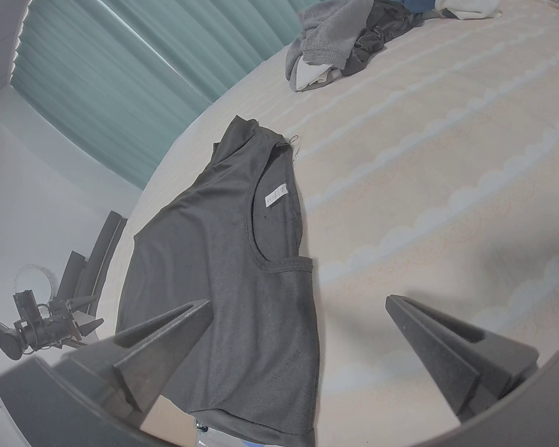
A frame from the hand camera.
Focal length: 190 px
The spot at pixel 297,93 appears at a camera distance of 35 cm.
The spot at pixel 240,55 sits 109 cm from the camera.
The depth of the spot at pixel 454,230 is 10 cm.
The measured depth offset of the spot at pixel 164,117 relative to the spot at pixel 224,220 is 122 cm.
